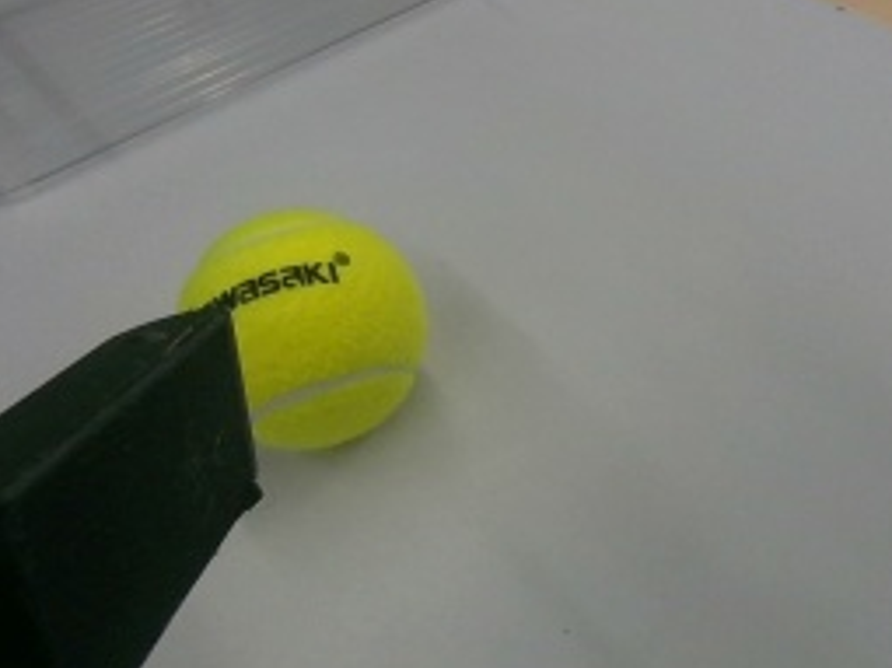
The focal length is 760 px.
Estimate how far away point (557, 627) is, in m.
0.195
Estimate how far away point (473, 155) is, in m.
0.313
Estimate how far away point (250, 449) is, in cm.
8.7
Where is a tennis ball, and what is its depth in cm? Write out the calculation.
Position in the image: (313, 281)
Edge pixels: (255, 219), (375, 425)
Span in pixels = √((375 − 255)² + (425 − 219)²) = 238 px
Real span ≈ 6.2 cm
Depth = focal length × real span / span in pixels = 760 × 6.2 / 238 = 19.8 cm
